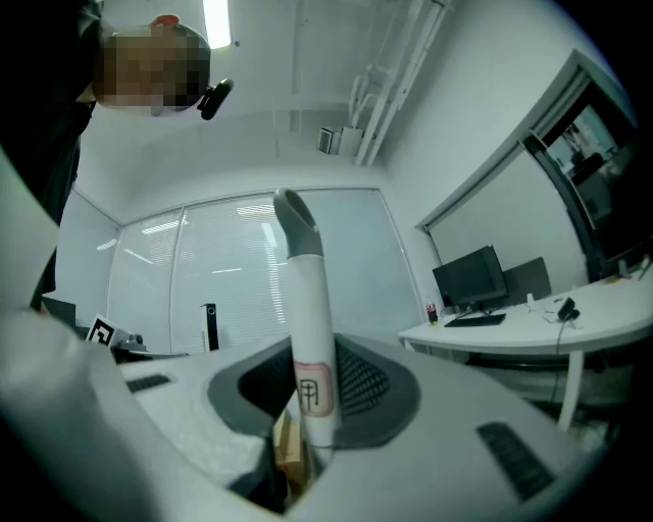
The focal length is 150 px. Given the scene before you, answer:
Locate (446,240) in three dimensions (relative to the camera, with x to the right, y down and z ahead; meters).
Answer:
(1.294, -0.213, 1.332)

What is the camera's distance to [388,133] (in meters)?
1.642

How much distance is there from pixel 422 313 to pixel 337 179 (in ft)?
5.627

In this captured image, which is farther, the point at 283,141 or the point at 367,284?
the point at 283,141

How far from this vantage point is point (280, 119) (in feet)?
5.682

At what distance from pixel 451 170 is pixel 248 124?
8.839 feet

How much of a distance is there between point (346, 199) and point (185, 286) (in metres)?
1.820

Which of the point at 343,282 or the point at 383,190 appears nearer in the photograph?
the point at 343,282

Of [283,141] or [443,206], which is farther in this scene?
[283,141]

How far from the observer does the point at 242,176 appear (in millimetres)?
1550

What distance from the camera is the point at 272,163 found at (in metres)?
1.667

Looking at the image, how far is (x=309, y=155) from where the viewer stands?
1790mm

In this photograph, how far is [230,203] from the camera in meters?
1.428

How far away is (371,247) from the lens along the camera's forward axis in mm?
1463

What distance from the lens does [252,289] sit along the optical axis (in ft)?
3.922

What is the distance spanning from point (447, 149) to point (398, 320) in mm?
1617

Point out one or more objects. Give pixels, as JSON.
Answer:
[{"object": "white broom handle", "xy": [307, 337]}]

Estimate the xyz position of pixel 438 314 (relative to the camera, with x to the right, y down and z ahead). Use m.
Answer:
(1.163, 0.536, 1.272)
